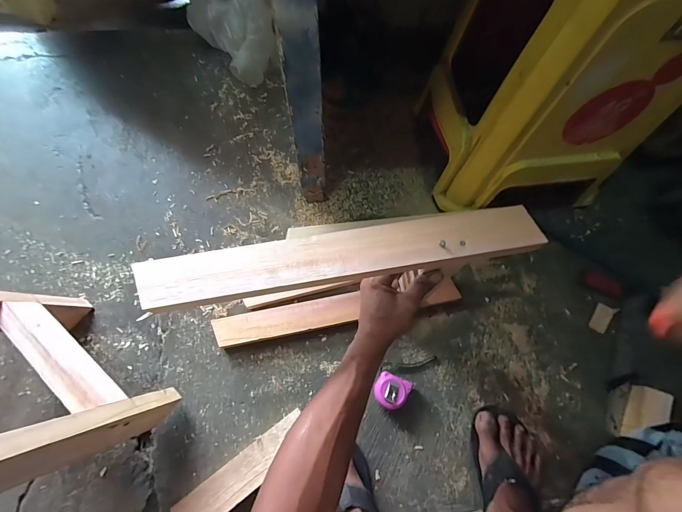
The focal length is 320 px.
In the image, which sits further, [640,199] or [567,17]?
[640,199]

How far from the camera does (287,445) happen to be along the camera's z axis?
32.7 centimetres

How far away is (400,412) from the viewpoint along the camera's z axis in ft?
1.907

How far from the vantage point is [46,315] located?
0.511m

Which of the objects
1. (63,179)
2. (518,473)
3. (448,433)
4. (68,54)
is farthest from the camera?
(68,54)

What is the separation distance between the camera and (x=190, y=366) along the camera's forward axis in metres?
0.593

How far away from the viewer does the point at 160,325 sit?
614 millimetres

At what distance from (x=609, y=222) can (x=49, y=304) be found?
1.124 meters

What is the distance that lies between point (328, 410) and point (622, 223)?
2.580 ft

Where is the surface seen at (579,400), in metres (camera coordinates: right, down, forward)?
(0.446, 0.271, 0.603)

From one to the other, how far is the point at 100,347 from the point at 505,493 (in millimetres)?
730

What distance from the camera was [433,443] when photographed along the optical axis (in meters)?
0.570

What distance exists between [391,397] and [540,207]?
1.725 ft

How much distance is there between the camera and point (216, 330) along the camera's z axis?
0.584 metres

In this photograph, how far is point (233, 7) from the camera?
0.703 metres

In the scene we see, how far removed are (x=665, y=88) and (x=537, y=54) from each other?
0.208 meters

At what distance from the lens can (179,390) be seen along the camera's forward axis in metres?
0.572

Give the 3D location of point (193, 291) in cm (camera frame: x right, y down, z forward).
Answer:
(-16.0, 3.9, 35.0)

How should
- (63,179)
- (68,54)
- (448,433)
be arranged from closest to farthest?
(448,433) < (63,179) < (68,54)

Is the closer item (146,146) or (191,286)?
(191,286)

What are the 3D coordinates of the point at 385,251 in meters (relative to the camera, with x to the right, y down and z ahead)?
(0.052, -0.005, 0.373)

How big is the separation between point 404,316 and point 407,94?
0.649m

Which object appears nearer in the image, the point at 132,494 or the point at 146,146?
the point at 132,494
